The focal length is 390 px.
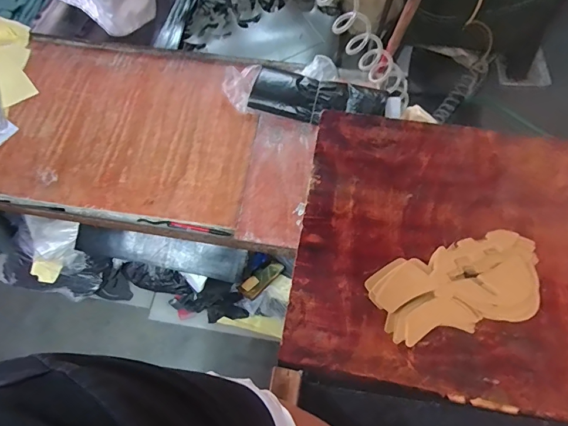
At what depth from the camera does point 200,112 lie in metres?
0.963

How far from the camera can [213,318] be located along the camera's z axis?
4.068ft

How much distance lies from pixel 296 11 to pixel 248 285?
1257mm

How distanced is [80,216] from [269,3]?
55.61 inches

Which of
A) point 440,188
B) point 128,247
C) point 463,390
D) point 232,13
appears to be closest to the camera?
point 463,390

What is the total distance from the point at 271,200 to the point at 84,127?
487 mm

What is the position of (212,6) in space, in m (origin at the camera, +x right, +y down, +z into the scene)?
(-0.335, -0.928, 1.827)

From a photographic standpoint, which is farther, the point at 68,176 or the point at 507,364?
the point at 68,176

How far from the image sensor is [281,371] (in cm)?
46.7

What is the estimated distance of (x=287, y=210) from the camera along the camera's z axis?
835 mm

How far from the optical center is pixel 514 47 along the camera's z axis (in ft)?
5.865

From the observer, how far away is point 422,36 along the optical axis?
1.864 meters

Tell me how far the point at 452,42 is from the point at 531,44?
0.302 meters

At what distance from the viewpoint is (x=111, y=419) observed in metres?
0.168

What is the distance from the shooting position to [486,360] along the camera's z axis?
0.505 metres

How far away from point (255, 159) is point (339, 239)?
386mm

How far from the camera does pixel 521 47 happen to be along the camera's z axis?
181.2 cm

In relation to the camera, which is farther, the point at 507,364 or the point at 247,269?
the point at 247,269

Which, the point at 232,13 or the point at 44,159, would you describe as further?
the point at 232,13

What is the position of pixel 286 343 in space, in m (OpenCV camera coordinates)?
(0.001, 0.171, 0.508)

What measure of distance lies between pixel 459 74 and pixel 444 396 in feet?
5.811

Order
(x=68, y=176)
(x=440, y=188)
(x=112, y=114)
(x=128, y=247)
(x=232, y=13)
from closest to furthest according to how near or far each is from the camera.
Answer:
1. (x=440, y=188)
2. (x=68, y=176)
3. (x=112, y=114)
4. (x=128, y=247)
5. (x=232, y=13)

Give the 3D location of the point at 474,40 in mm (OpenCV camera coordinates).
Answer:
(783, -712, 1778)
